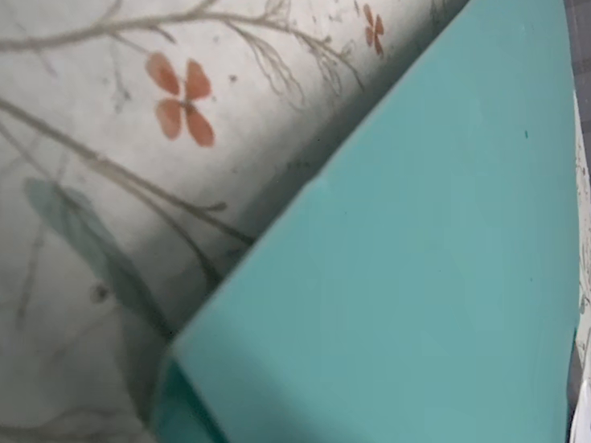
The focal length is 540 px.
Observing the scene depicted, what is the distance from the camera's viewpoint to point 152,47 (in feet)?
0.291

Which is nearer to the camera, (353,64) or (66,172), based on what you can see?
(66,172)

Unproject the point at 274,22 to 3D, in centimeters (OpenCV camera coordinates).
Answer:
(-0.3, -3.6, 11.4)

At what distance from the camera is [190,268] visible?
8.8 cm

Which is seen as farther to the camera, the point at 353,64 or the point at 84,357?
the point at 353,64

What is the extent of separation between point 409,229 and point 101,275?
0.082 metres

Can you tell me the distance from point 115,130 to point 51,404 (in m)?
0.035

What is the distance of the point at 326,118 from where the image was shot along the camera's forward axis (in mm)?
125

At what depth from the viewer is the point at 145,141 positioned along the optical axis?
0.085m

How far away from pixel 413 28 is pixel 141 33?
10.7 centimetres

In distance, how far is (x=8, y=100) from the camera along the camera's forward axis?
0.071 metres

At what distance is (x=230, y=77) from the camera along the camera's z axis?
0.333 ft

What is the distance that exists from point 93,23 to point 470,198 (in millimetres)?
123

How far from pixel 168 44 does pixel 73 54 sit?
0.017 metres

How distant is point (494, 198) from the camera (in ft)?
0.623

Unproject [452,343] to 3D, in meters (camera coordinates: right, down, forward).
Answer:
(0.044, 0.032, 0.144)

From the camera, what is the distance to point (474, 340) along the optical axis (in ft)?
0.518

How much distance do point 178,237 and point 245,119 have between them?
2.7 cm

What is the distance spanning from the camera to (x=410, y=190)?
0.139 m

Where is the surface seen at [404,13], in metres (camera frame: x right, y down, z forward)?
(0.034, -0.057, 0.168)
